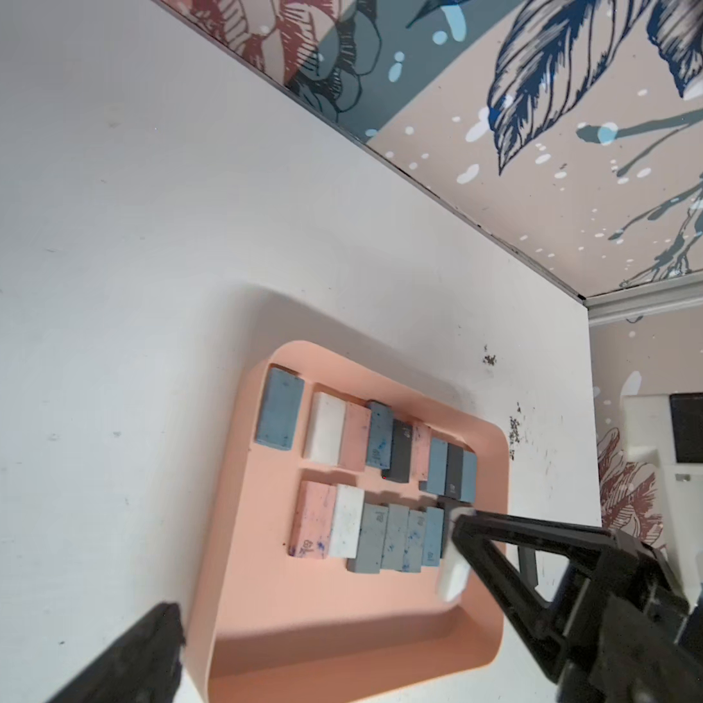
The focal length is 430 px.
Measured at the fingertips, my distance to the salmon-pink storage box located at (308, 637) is 9 inches.
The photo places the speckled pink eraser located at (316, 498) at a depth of 11 inches.
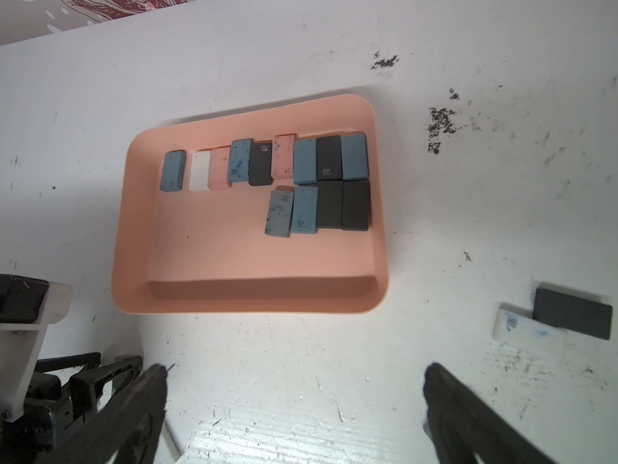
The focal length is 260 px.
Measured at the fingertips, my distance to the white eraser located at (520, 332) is 8 inches.
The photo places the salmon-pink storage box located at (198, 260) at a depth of 11 inches.
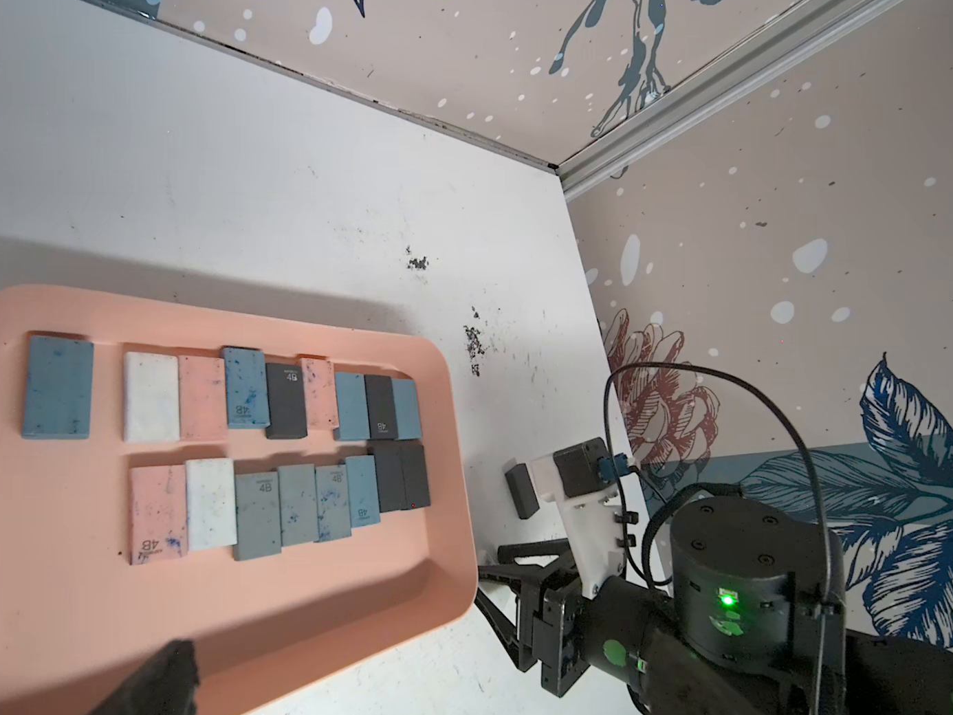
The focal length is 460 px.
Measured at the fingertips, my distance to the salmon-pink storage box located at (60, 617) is 8 inches.
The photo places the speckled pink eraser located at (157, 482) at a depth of 9 inches.
